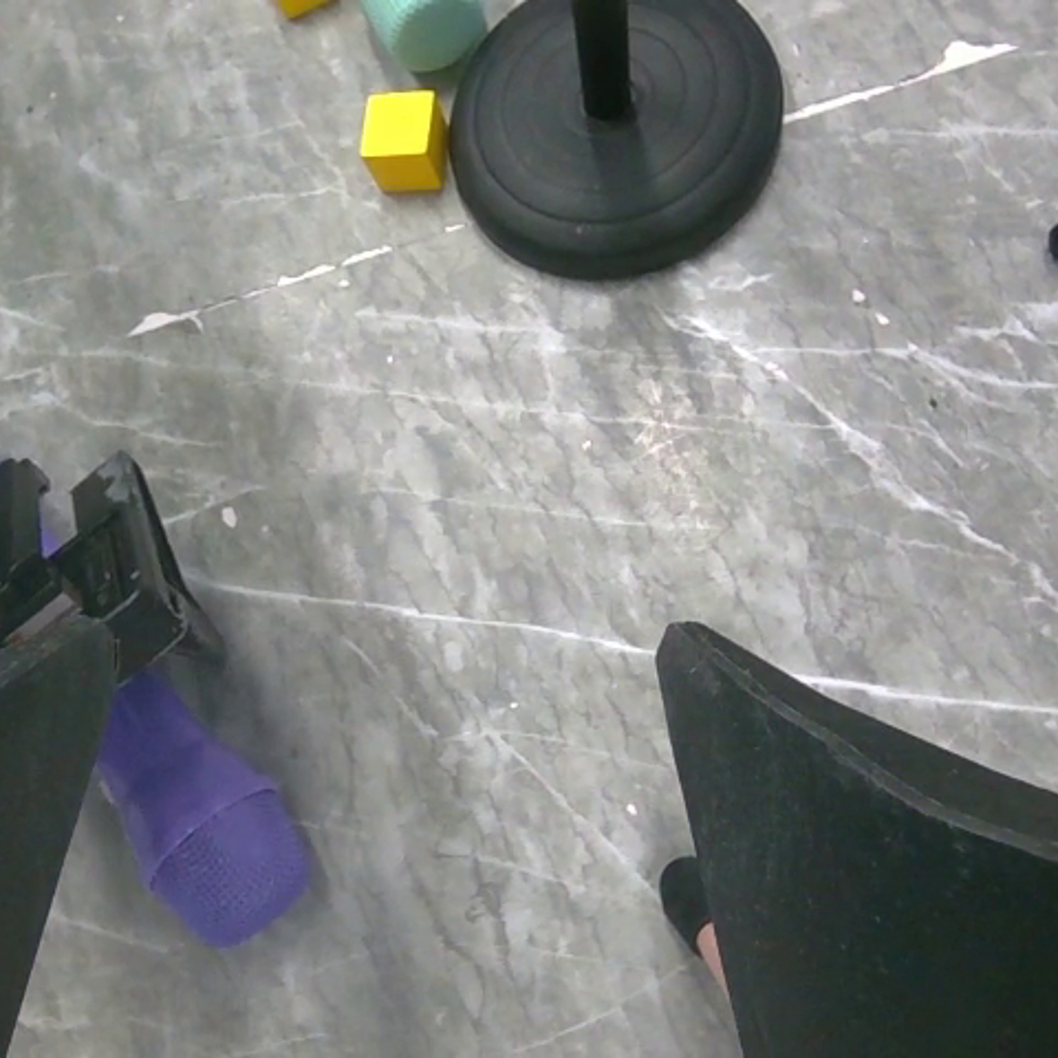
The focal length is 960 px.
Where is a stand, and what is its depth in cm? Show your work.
Pixel: (613, 133)
Endpoints: (450, 139), (779, 139)
Size in the image = 779 - 450 = 329 px
True size: about 11.1 cm
Depth = focal length * true size / size in the image = 960 * 11.1 / 329 = 32.4 cm
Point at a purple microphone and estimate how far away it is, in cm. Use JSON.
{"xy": [212, 832], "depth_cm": 28.3}
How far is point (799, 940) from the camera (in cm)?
9.7
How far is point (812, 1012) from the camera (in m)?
0.093
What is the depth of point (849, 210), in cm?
31.5
